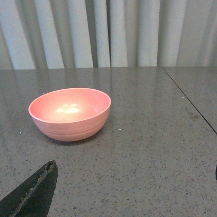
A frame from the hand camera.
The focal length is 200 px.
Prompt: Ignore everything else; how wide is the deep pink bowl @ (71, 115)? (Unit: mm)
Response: around 120 mm

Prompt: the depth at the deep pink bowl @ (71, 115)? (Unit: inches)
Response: around 15 in

